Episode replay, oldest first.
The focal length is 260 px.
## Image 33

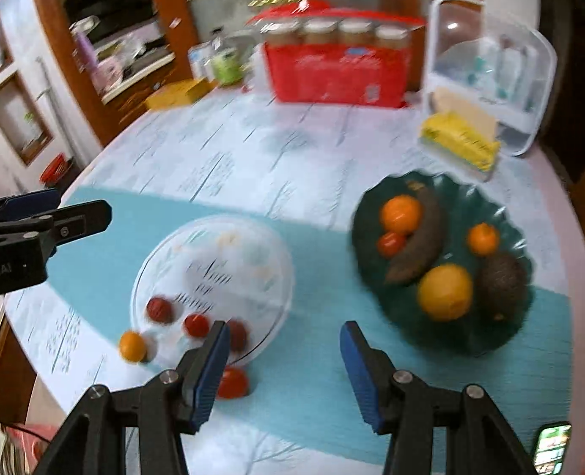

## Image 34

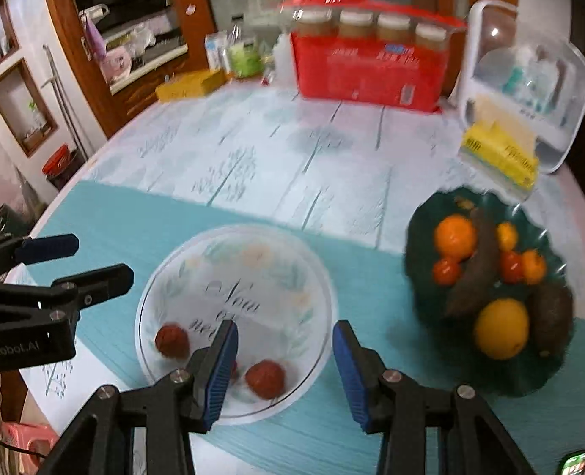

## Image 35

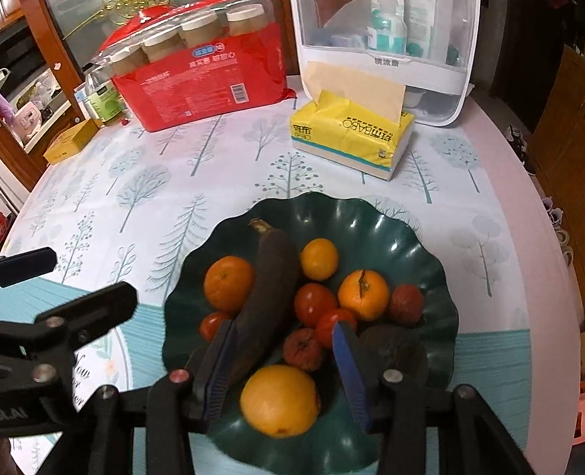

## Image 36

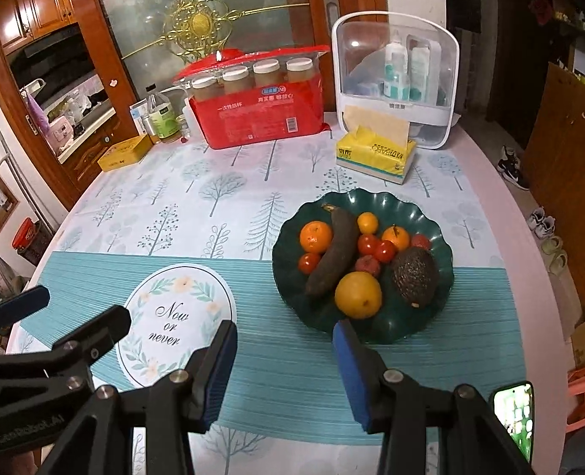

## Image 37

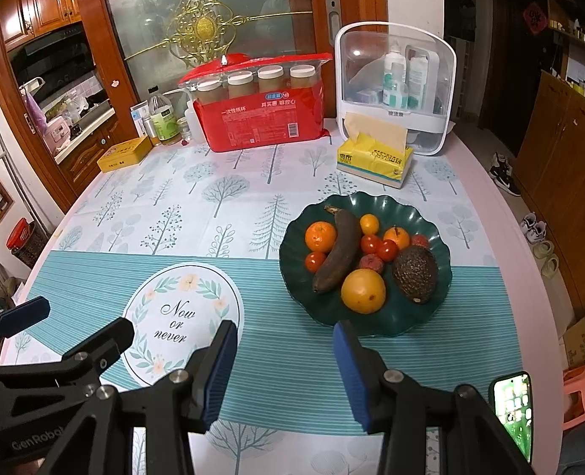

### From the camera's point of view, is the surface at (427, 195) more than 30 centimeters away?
yep

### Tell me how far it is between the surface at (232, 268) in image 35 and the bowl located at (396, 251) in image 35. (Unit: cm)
13.9 centimeters

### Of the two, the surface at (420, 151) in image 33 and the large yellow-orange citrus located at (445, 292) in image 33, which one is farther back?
the surface at (420, 151) in image 33

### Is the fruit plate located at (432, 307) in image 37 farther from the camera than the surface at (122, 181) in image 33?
nope

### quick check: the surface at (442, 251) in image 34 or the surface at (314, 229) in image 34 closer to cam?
the surface at (442, 251) in image 34

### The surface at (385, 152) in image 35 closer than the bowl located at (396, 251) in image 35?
nope

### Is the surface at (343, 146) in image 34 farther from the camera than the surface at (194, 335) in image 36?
yep

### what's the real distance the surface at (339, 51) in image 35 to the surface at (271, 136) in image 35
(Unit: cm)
15.7 centimeters

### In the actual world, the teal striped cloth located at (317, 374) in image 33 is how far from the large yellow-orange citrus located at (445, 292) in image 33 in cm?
13.4 centimeters

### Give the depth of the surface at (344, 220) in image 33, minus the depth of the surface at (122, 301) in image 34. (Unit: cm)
6.8 centimeters

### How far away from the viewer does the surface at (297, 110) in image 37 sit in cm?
52.2 centimeters

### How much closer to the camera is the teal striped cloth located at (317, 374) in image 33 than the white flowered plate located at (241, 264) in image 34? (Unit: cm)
4.8 centimeters

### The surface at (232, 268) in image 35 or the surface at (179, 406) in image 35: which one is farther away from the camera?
the surface at (232, 268) in image 35

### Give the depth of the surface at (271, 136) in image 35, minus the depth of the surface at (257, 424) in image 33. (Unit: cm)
16.7 centimeters

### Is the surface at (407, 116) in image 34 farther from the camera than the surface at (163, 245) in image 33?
yep

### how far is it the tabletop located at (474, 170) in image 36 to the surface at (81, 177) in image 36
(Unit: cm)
183.5 centimeters

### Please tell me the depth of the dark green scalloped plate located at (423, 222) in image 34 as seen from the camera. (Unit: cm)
23.8 centimeters

